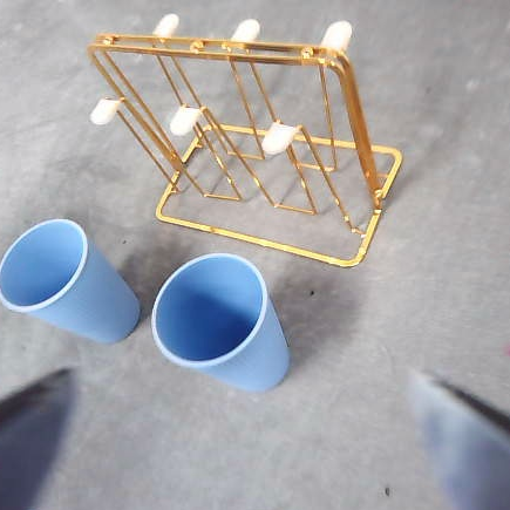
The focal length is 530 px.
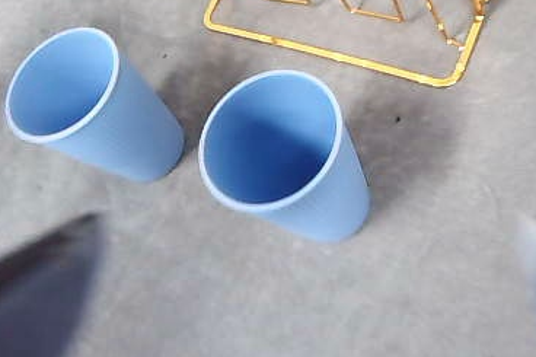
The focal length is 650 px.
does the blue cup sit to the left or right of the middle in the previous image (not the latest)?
left

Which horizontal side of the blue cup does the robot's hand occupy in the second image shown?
right

